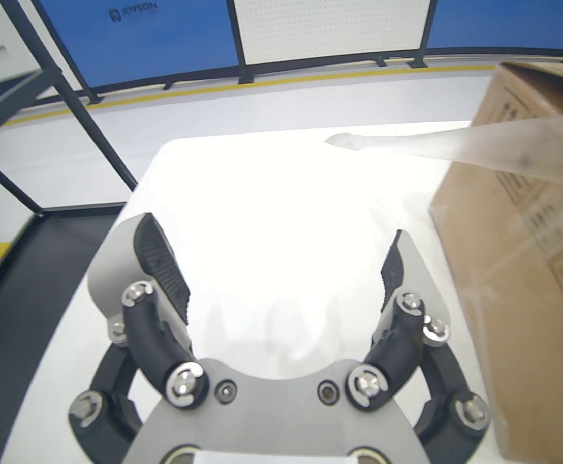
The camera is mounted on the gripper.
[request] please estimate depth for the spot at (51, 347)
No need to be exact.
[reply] Somewhere near 24 cm.
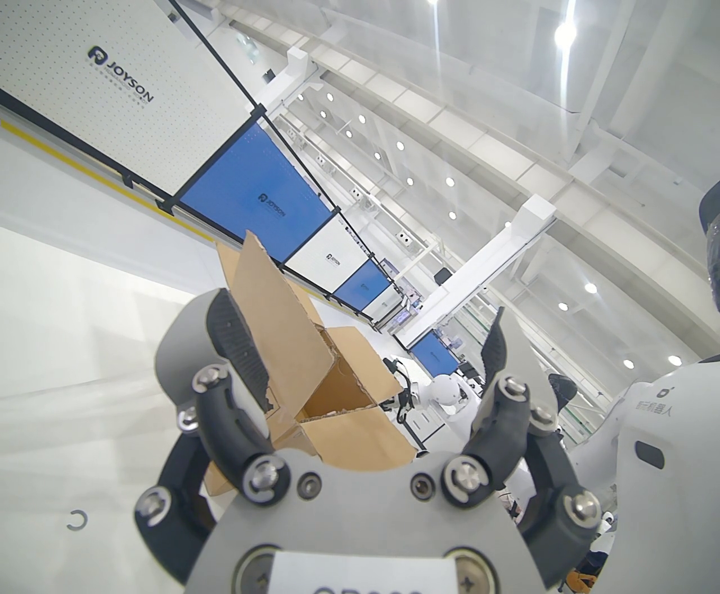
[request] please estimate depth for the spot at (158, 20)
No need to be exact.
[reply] Somewhere near 141 cm.
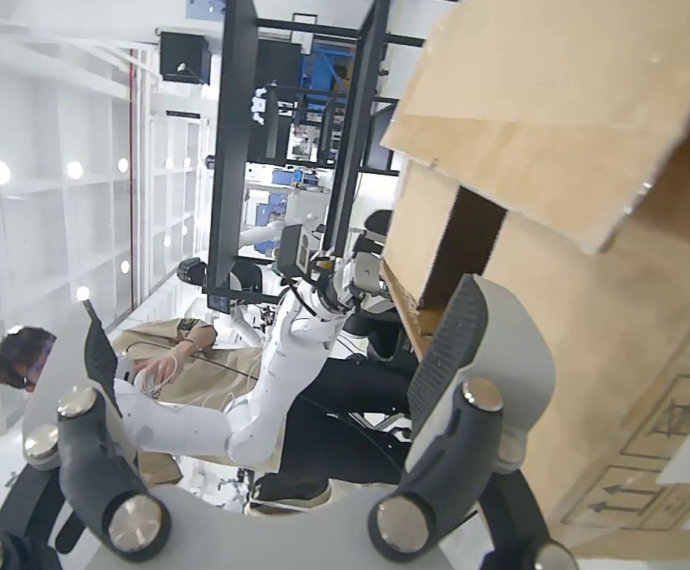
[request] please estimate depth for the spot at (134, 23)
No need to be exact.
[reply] Somewhere near 260 cm.
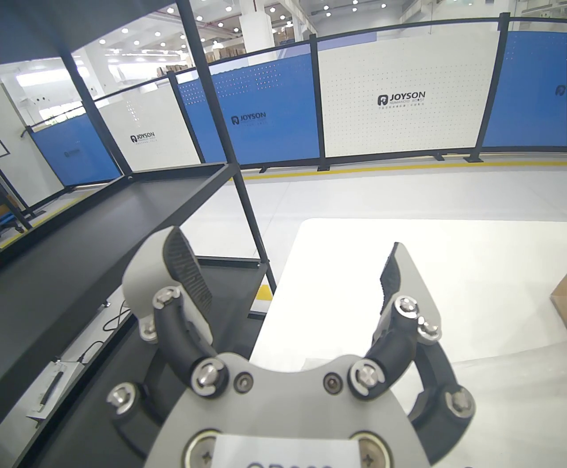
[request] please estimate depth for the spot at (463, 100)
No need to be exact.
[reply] Somewhere near 175 cm.
